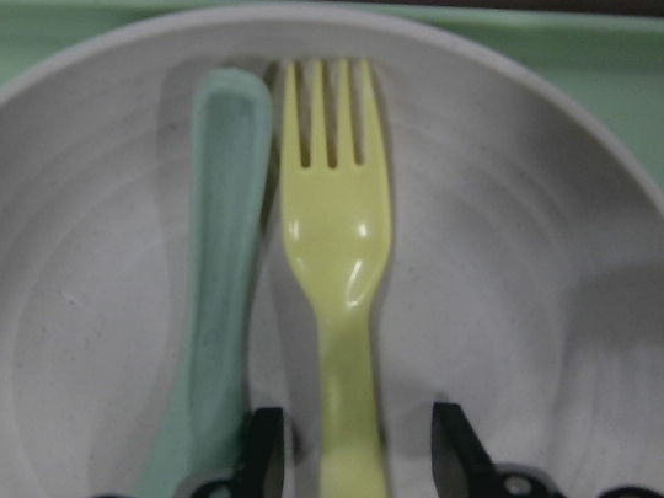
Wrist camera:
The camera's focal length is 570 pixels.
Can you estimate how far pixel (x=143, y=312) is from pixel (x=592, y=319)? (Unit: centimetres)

The straight-line distance between pixel (x=592, y=319) and pixel (x=143, y=312) is 11.2 cm.

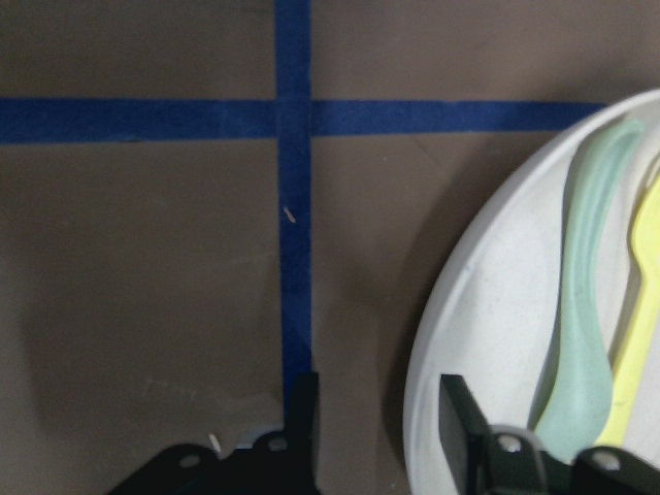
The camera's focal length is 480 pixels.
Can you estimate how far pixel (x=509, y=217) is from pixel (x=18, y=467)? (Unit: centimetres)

The straight-line distance between pixel (x=18, y=467) and pixel (x=509, y=217) is 17.5 cm.

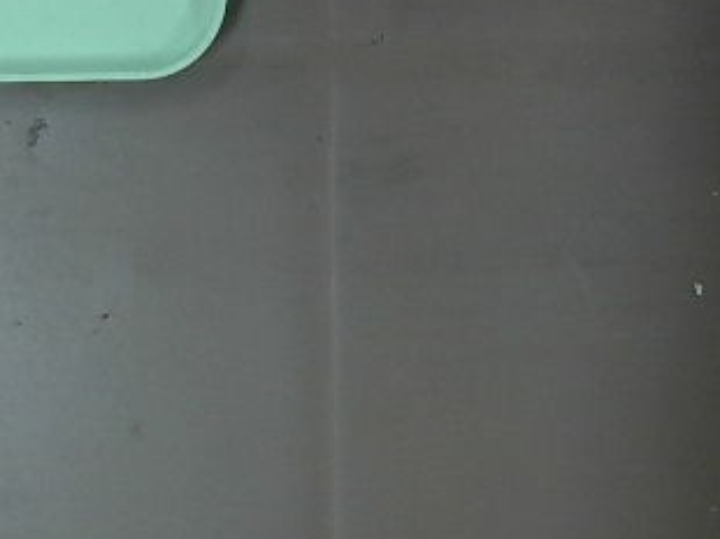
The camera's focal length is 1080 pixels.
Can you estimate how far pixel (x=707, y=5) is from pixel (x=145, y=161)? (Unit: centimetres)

The straight-line distance between pixel (x=145, y=161) and pixel (x=707, y=5) is 23.4 cm.

